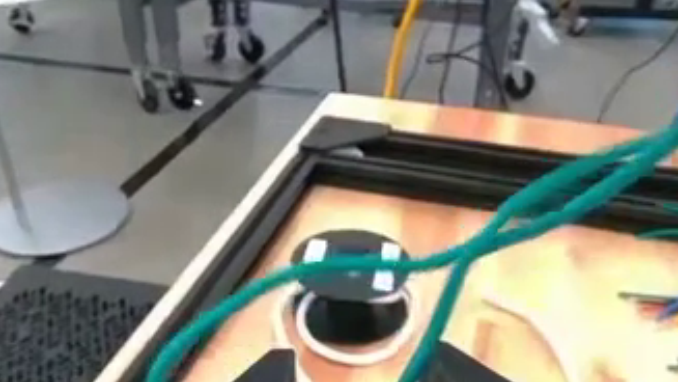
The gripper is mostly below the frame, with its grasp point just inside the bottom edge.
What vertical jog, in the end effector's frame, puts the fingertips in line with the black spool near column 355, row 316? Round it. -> 11 cm down
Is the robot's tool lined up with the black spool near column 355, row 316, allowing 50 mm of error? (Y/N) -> N
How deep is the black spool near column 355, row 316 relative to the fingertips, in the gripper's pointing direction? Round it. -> about 26 cm
